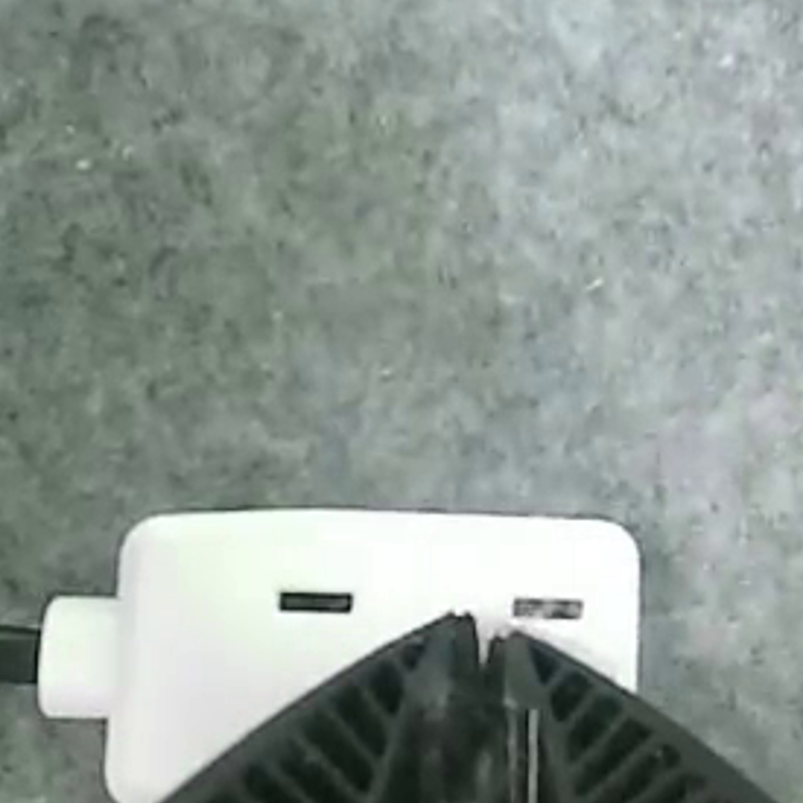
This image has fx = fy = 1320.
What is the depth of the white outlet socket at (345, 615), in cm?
13.4
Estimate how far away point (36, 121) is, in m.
0.143
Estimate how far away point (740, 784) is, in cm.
10.3
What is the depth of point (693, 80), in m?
0.155
